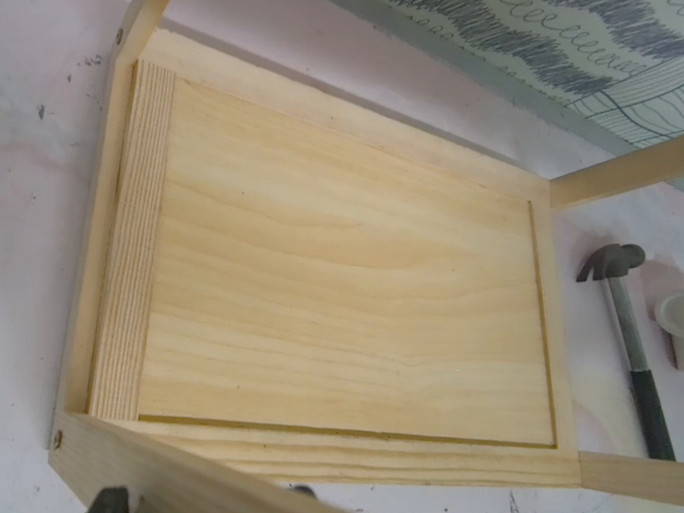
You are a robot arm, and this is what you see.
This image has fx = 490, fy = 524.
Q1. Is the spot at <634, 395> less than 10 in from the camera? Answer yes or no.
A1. no

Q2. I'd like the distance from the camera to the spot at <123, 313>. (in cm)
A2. The spot at <123, 313> sits about 17.9 cm away.

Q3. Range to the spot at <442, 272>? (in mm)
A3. Its depth is about 300 mm.

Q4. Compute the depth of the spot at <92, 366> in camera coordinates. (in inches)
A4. Looks like 6.8 in.

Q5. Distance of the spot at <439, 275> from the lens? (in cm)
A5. 29.9 cm or so.

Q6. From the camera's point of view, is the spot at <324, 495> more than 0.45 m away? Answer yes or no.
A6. no

